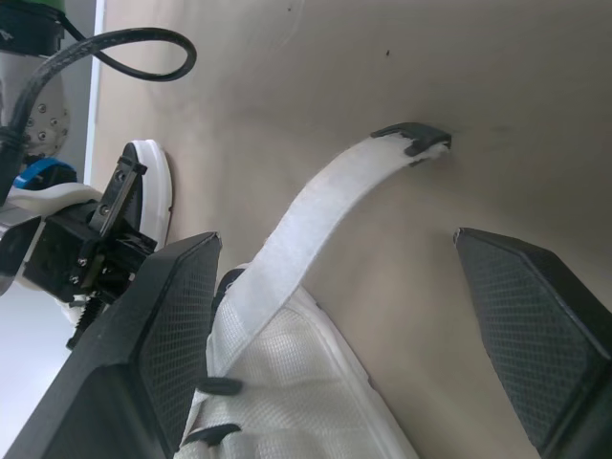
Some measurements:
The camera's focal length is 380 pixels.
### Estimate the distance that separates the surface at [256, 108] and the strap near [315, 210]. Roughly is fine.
roughly 12 centimetres

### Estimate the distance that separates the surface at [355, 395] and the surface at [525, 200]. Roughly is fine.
roughly 9 centimetres

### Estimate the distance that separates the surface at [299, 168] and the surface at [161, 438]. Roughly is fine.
roughly 13 centimetres

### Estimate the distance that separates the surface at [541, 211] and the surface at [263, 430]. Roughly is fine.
roughly 11 centimetres

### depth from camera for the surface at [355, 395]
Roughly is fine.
Looks like 14 centimetres.

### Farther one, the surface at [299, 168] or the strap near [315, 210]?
The surface at [299, 168] is deeper.

